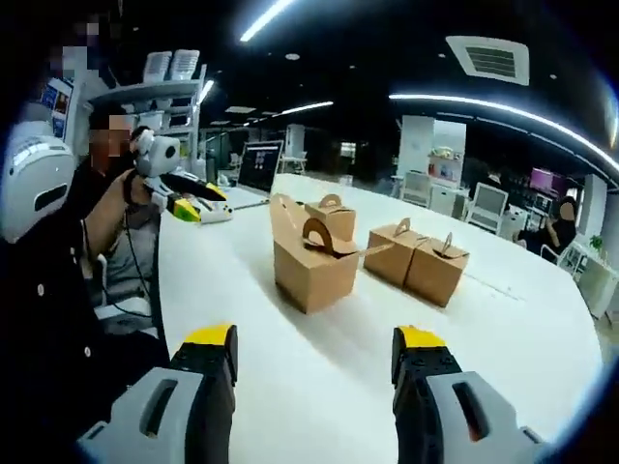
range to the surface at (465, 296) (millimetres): 319
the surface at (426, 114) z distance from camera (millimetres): 3869
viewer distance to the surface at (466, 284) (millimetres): 357
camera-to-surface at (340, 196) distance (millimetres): 1035
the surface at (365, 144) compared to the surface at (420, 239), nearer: surface at (420, 239)
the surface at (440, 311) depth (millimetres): 286
